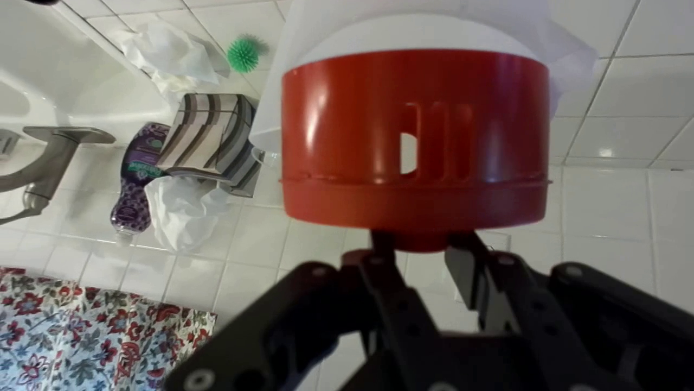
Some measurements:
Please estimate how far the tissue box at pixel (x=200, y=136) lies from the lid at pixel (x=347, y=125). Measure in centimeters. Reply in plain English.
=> The 3D distance between the tissue box at pixel (x=200, y=136) and the lid at pixel (x=347, y=125) comes to 52.2 centimeters.
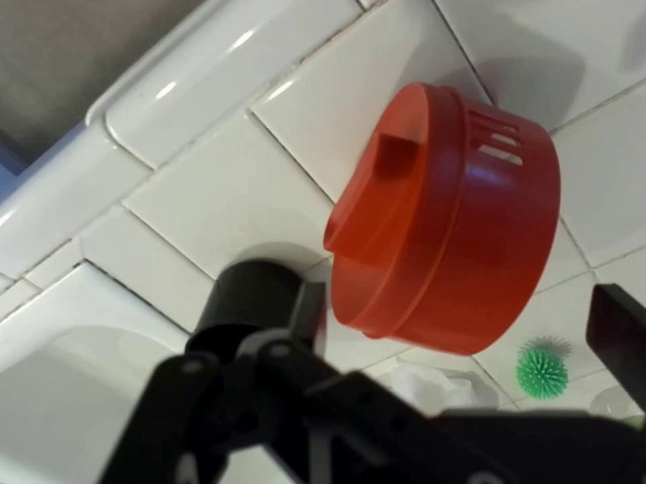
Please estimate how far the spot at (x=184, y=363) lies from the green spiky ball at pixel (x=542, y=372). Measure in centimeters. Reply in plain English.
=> The 3D distance between the spot at (x=184, y=363) and the green spiky ball at pixel (x=542, y=372) comes to 32.7 centimeters.
